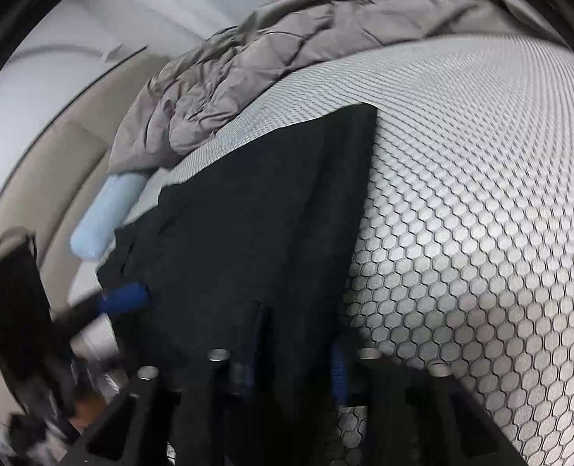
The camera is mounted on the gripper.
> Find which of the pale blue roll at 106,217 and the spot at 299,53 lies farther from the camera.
the pale blue roll at 106,217
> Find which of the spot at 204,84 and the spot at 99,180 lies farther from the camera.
the spot at 99,180
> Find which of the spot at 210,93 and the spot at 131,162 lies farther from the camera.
the spot at 131,162
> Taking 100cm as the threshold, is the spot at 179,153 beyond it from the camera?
no
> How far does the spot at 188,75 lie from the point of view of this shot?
67.2cm
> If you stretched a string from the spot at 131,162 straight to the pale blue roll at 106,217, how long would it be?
23.5cm
